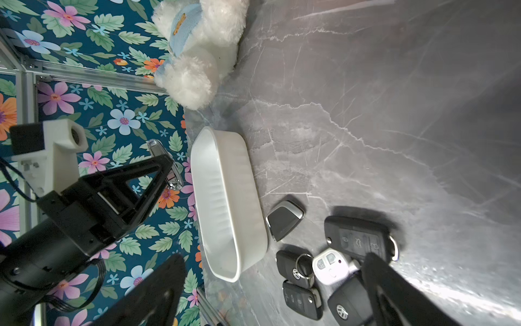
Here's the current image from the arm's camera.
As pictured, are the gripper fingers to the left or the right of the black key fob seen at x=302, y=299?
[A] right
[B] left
[B] left
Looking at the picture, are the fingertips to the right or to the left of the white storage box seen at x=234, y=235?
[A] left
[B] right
[B] right
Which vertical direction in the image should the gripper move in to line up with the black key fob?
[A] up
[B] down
[B] down
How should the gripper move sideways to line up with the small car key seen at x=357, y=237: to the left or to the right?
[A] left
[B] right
[B] right
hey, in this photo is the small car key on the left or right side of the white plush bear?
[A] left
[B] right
[B] right
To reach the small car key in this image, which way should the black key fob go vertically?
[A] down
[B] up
[B] up
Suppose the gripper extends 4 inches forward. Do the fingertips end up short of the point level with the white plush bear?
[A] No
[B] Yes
[B] Yes
